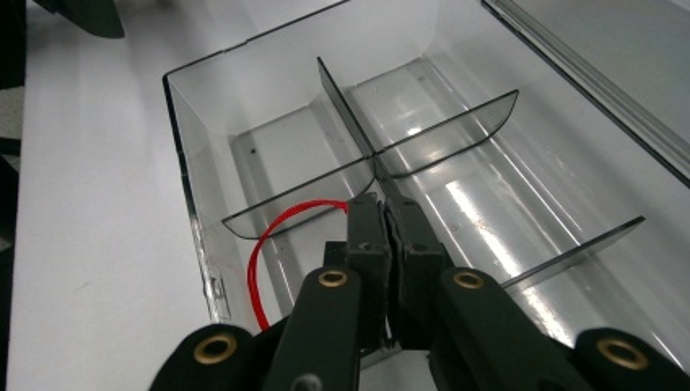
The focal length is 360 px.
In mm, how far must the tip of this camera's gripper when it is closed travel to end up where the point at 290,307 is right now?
45

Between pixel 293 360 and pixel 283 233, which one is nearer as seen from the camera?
pixel 293 360

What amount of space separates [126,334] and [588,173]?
0.192 meters

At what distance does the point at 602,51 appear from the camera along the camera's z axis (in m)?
0.166

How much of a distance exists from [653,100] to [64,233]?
27.1 cm

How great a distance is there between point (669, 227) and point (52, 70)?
13.37 inches

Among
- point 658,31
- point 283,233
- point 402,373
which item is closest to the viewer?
point 402,373

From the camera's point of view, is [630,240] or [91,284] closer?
[630,240]

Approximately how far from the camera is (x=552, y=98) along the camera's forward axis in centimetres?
15.7

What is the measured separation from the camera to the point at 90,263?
15.6 centimetres

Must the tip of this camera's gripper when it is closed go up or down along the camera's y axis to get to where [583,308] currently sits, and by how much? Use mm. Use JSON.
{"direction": "down", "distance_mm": 31}

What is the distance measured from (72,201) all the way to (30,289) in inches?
1.72

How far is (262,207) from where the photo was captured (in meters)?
0.126

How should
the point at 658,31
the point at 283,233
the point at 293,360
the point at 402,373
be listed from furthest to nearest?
the point at 658,31 > the point at 283,233 > the point at 402,373 > the point at 293,360

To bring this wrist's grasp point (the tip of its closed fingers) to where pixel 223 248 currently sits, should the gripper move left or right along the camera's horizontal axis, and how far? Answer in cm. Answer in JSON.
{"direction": "left", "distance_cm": 4.9}

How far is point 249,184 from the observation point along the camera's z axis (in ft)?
0.530

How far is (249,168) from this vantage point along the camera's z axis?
0.544 feet

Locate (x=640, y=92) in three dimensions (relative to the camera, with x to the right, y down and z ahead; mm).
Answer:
(128, -45, 152)

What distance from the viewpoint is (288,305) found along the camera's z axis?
125 millimetres

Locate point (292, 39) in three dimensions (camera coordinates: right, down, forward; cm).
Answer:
(-2.1, -6.3, 14.4)

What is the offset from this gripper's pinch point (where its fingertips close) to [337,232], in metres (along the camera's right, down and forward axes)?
(-0.012, 0.008, 0.029)

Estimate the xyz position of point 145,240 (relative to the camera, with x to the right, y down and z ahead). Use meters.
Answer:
(-0.089, 0.020, 0.157)

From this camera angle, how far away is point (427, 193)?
0.145 m

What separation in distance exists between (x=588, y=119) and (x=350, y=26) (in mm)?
108

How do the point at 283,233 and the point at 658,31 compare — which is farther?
the point at 658,31

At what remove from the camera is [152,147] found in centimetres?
18.4

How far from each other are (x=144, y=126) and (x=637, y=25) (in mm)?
256
